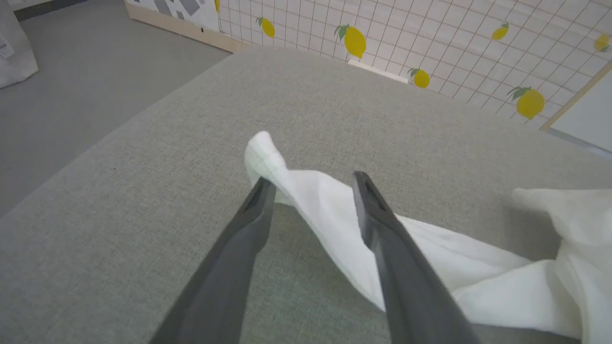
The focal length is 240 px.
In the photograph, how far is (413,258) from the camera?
0.237ft

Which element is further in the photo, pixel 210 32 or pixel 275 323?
pixel 210 32

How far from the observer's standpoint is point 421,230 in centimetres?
17.9

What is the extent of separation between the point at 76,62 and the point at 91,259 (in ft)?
3.832

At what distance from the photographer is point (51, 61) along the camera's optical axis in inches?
34.92

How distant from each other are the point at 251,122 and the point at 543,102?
3.073 feet

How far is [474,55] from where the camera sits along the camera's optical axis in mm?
699

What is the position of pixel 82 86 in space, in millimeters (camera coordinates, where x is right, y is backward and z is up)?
(-801, -818, 275)

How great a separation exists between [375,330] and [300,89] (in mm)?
265

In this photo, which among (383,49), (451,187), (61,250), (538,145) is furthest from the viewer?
(383,49)

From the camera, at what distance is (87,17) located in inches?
44.97

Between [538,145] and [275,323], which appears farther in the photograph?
[538,145]

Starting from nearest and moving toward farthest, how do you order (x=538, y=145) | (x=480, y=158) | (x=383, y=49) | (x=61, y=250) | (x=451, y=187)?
(x=61, y=250), (x=451, y=187), (x=480, y=158), (x=538, y=145), (x=383, y=49)

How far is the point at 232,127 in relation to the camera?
0.806 ft

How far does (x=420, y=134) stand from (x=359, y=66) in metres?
0.658

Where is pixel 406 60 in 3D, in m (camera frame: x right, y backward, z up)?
(0.351, -0.789, 0.349)

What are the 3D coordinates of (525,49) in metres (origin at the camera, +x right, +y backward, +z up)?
(0.636, -0.635, 0.324)

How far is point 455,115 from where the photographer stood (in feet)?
1.008

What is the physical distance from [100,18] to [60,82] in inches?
22.68

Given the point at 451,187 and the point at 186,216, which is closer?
the point at 186,216

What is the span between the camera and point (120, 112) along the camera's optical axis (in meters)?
0.764

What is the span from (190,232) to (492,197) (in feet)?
0.865

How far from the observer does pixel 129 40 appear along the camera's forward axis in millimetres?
1043
